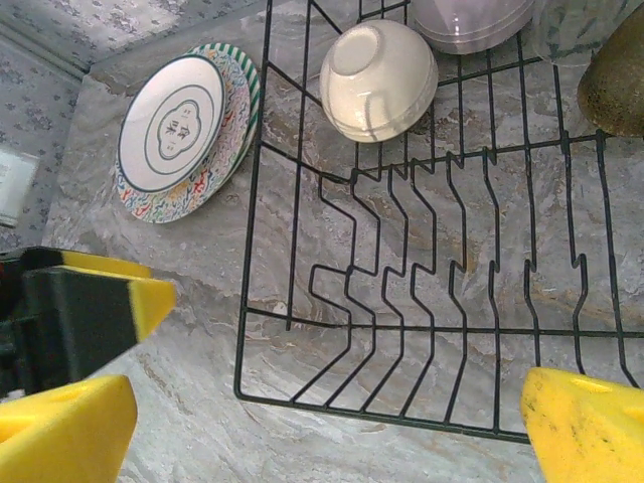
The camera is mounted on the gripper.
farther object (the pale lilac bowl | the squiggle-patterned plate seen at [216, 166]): squiggle-patterned plate
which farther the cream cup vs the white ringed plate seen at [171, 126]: white ringed plate
